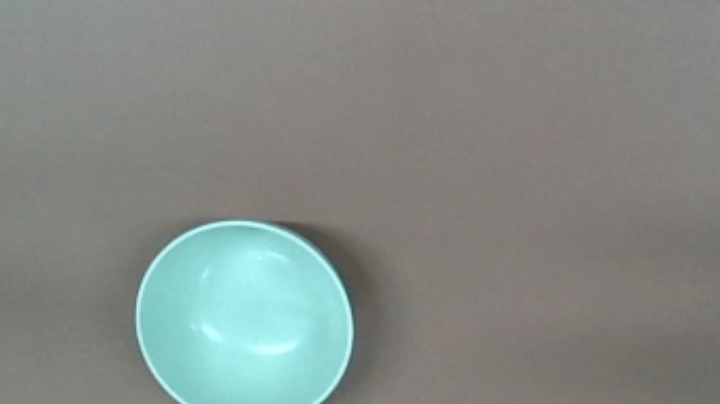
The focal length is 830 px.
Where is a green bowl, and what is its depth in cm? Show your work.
Location: (243, 309)
Edges: (137, 324), (352, 324)
Size in pixels = 352 - 137 = 215 px
Real size ~ 13.6 cm
Distance = focal length * real size / size in pixels = 830 * 13.6 / 215 = 52.5 cm
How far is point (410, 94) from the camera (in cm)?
52.1
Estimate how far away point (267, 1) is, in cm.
51.3
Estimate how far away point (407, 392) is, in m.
0.57
